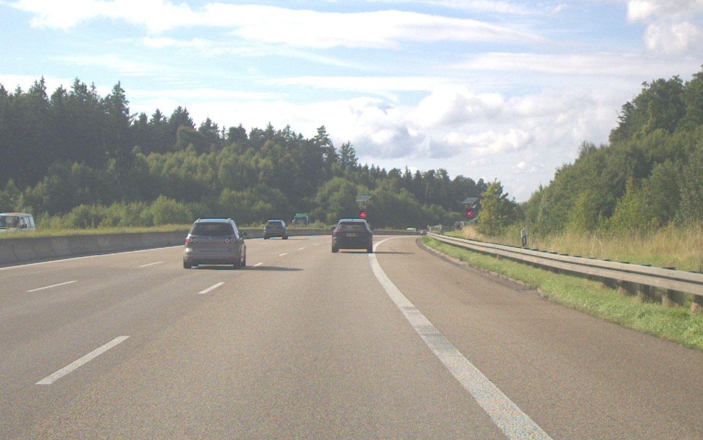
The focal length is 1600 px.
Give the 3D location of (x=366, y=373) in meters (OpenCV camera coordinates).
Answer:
(0.15, 1.48, 15.56)

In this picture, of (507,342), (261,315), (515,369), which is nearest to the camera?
(515,369)

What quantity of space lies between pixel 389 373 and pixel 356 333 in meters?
5.28

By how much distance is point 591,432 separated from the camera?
37.1ft

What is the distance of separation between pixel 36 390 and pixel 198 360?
10.6 feet

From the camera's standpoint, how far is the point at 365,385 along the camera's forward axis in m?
14.5

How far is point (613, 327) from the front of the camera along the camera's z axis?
73.8ft

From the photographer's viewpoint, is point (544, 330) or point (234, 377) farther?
point (544, 330)

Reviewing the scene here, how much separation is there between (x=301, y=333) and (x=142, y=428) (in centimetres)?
944

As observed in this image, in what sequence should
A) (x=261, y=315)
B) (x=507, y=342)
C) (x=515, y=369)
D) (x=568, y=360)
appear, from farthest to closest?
(x=261, y=315) > (x=507, y=342) > (x=568, y=360) > (x=515, y=369)

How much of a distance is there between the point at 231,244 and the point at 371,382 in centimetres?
3248

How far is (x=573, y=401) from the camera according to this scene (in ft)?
43.6

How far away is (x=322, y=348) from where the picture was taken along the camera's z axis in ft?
60.9

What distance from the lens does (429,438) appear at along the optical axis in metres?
11.0

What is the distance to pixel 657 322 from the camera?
73.9ft

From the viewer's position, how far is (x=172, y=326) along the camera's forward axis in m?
21.9

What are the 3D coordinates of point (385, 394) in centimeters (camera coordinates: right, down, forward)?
(29, 149, 1374)

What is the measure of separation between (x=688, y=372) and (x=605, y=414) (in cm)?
386

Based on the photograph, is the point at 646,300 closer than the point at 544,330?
No

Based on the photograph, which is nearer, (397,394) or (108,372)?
(397,394)

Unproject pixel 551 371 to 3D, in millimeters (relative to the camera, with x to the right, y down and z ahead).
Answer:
(1988, 1494, 15956)

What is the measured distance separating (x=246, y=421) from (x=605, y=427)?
2639mm

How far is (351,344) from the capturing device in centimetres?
1901
